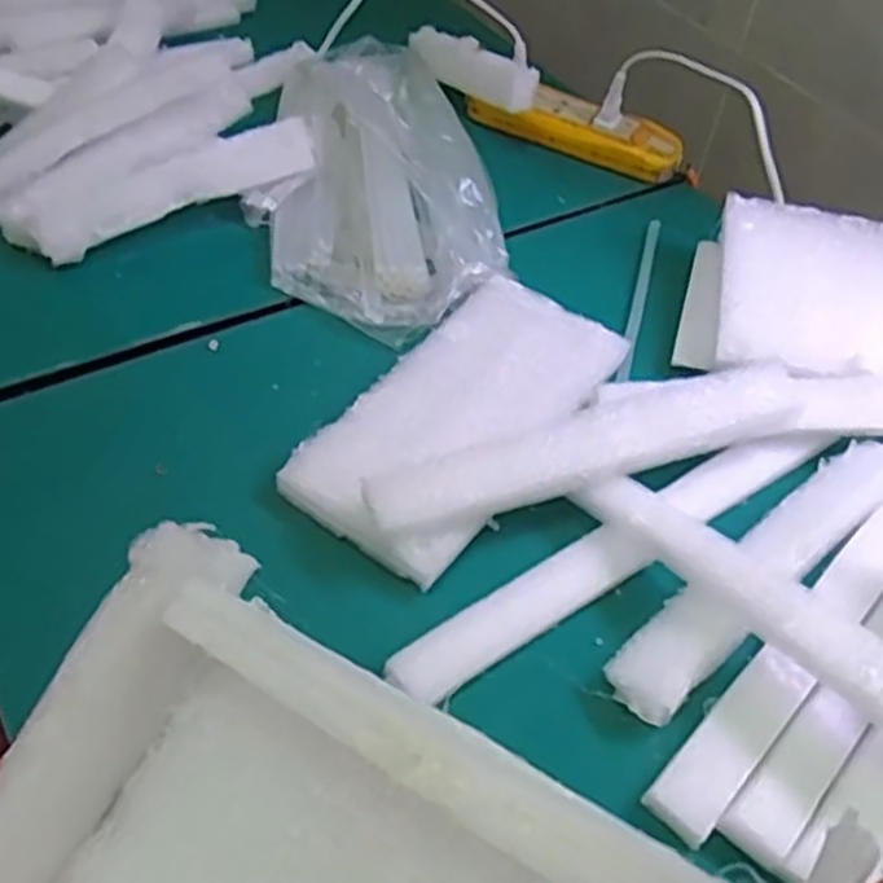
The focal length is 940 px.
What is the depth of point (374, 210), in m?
0.664
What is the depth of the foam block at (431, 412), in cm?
54.0
